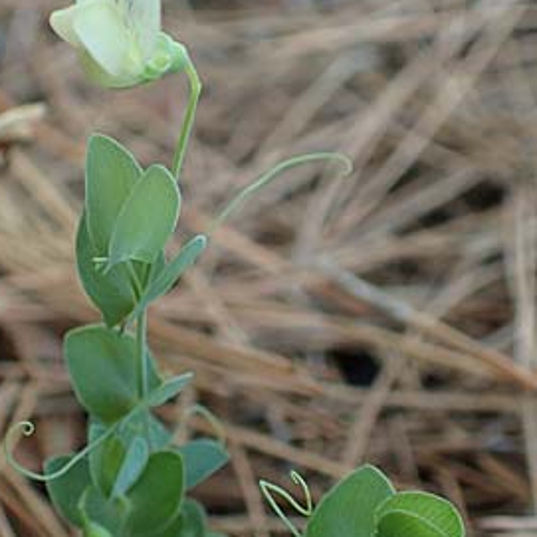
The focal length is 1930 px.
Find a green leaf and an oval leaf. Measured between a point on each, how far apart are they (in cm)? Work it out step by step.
Green leaf: at (351, 526), depth ≈ 24.6 cm
Oval leaf: at (107, 187), depth ≈ 24.2 cm
Offset across the image ≈ 5.3 cm
Depth offset = 24.6 - 24.2 = 0.4 cm
Distance = √(offset across the image² + depth offset²) = √(5.3² + 0.4²) = 5.3 cm
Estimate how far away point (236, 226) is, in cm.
40.2
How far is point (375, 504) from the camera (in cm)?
24.4
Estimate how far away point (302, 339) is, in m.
0.371
